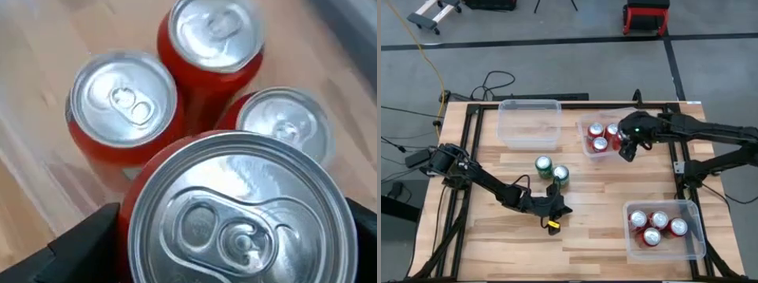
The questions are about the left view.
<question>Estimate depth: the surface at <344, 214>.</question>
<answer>8.1 cm</answer>
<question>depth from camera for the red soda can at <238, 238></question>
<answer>7.9 cm</answer>
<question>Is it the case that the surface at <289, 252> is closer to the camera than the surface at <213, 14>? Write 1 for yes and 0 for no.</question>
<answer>1</answer>
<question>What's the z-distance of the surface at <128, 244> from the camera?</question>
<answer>7.9 cm</answer>
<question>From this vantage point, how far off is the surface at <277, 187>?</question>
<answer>8.4 cm</answer>
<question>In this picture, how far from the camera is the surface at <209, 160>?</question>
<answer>8.6 cm</answer>
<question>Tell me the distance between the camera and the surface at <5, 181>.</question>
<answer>28.2 cm</answer>
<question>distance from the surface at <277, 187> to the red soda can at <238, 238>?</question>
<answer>1.6 cm</answer>
